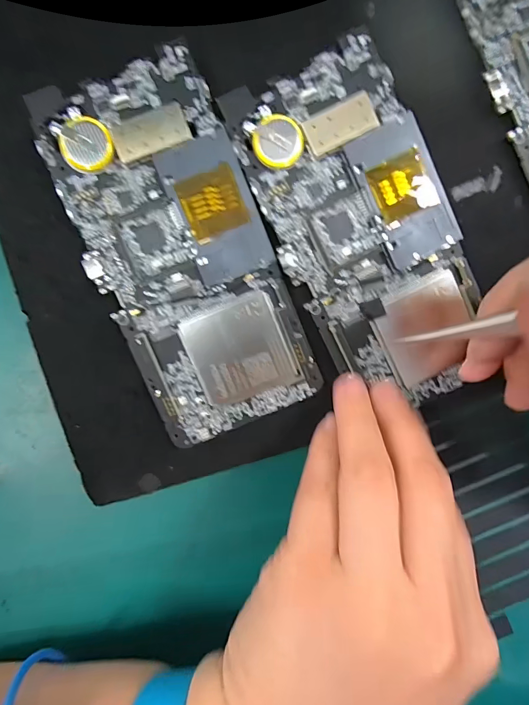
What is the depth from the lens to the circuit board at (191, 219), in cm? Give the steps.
Opposite edges: (109, 81), (245, 425)
Real size parallel to the image plane: about 15.6 cm
Size in pixels = sqrt((245 - 109)^2 + (425 - 81)^2) = 370 px
Focal length: about 380 px
Depth = focal length * real size / size in pixels = 380 * 15.6 / 370 = 16.0 cm
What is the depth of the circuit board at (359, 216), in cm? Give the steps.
Opposite edges: (311, 61), (448, 393)
Real size parallel to the image plane: about 15.6 cm
Size in pixels = sqrt((448 - 311)^2 + (393 - 61)^2) = 359 px
Depth = focal length * real size / size in pixels = 380 * 15.6 / 359 = 16.5 cm
